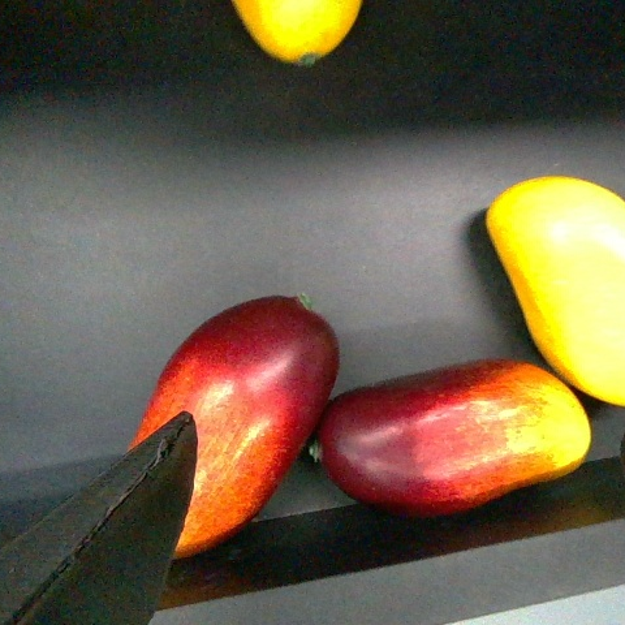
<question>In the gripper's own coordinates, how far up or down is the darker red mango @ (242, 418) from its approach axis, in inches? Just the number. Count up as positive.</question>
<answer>-2.3</answer>
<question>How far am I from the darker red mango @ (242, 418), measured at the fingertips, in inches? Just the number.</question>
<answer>4.2</answer>
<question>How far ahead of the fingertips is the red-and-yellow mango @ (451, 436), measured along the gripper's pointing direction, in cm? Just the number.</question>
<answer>7.9</answer>
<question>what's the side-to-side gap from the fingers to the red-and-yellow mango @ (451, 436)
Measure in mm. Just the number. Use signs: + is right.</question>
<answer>25</answer>
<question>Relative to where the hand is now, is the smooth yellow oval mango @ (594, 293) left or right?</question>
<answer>right</answer>
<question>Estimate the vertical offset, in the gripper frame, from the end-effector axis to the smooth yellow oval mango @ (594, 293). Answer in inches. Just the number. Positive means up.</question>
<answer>-1.2</answer>
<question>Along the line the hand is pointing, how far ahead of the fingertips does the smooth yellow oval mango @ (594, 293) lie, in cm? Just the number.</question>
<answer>12.1</answer>
